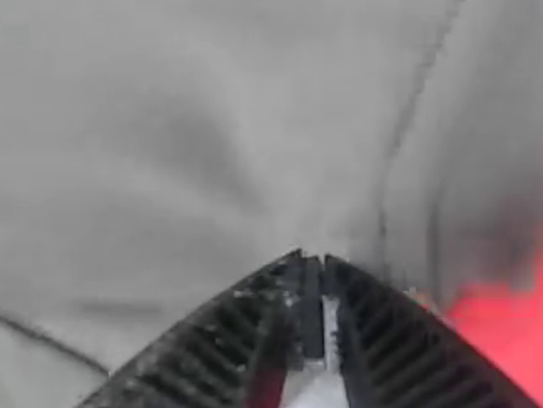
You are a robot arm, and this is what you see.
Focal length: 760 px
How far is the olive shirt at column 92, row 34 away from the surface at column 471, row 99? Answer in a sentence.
It's about 69 millimetres.
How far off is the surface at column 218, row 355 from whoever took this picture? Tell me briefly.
Maybe 107 millimetres.
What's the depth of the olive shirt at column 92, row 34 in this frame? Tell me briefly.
Estimated at 139 millimetres.
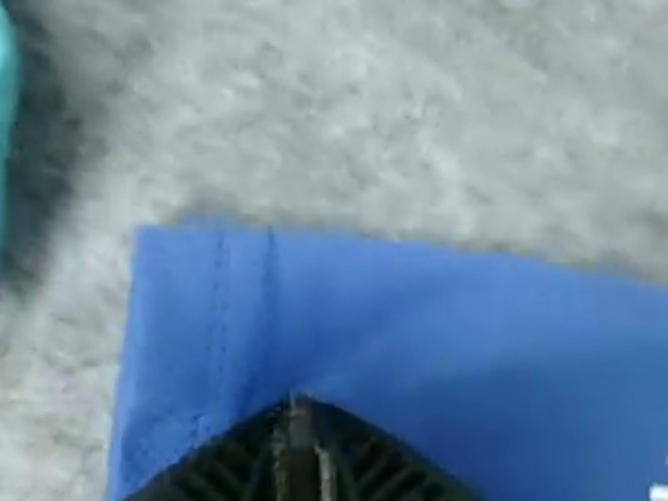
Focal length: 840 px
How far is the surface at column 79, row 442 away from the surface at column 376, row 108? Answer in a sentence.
It's about 64 millimetres.
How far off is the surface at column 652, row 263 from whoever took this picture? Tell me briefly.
Maybe 114 millimetres.
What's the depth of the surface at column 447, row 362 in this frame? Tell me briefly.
Estimated at 115 millimetres.
